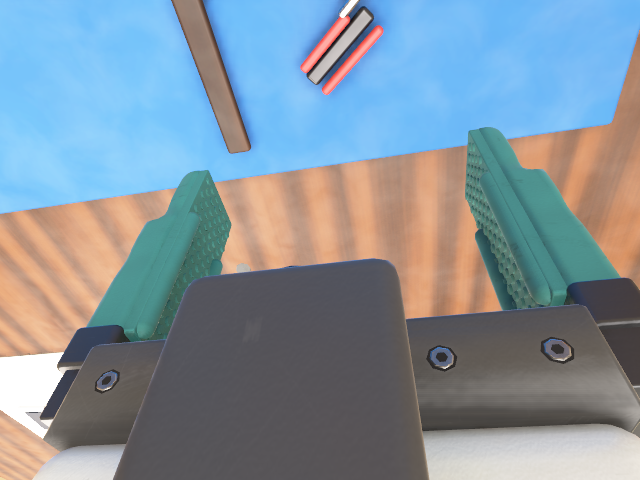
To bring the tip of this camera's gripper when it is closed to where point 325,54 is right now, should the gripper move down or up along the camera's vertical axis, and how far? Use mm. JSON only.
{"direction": "up", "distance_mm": 109}

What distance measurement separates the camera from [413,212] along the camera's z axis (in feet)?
1.299

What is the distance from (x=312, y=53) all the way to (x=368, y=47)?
0.039m

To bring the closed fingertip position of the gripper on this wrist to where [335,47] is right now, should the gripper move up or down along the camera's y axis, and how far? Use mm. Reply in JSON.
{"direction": "up", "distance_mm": 113}

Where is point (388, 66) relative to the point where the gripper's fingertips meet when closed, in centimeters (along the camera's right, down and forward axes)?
(4.3, -10.5, 14.2)

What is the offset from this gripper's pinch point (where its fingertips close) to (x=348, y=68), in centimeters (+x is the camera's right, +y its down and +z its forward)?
(1.3, -10.0, 13.2)

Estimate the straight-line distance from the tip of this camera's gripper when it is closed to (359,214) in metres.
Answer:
0.246

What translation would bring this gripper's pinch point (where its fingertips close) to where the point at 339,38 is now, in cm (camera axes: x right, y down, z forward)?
(0.7, -11.7, 12.4)

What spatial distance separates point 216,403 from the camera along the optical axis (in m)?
0.044

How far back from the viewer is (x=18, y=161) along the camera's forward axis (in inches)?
14.35

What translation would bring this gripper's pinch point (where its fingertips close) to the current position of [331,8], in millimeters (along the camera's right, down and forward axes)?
(1, -134, 118)

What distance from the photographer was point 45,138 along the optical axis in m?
0.348

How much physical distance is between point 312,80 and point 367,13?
58 millimetres

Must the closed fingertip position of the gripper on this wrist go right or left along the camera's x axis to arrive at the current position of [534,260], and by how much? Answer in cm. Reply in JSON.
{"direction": "right", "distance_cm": 4.2}

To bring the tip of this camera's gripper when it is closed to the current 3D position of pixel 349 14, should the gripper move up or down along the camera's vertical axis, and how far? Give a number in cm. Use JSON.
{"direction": "up", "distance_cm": 13.1}

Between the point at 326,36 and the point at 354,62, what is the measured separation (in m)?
0.026

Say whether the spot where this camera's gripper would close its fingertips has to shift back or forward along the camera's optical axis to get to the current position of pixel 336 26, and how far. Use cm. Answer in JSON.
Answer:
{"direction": "forward", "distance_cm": 11.6}

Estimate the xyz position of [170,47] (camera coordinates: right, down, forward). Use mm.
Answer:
(-109, -140, 295)

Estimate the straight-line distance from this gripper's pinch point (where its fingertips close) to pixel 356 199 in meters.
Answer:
0.234

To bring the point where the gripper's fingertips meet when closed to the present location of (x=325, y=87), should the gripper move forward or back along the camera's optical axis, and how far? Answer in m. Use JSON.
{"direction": "forward", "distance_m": 0.142}
